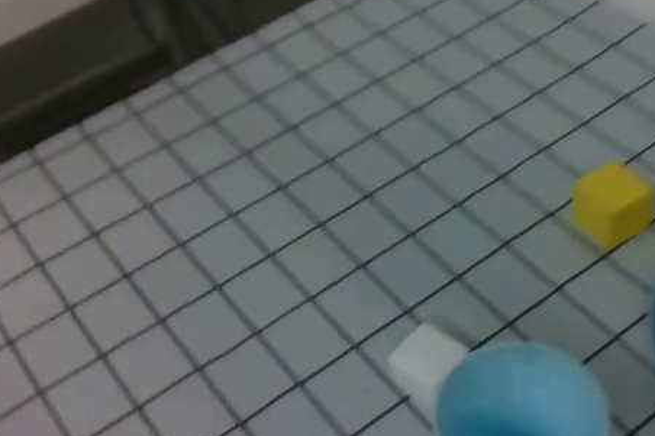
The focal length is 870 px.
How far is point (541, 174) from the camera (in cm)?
60.2
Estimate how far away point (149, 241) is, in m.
0.59
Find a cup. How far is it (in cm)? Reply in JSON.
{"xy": [516, 410], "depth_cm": 43.9}
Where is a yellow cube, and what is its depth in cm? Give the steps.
Location: (613, 200)
Edges: (577, 224), (647, 184)
Apparent size = √((647 − 577)² + (224 − 184)²) = 81 px
Physical size ≈ 5.1 cm
Depth = focal length × physical size ÷ apparent size = 870 × 5.1 ÷ 81 = 54.8 cm
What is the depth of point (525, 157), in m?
0.61
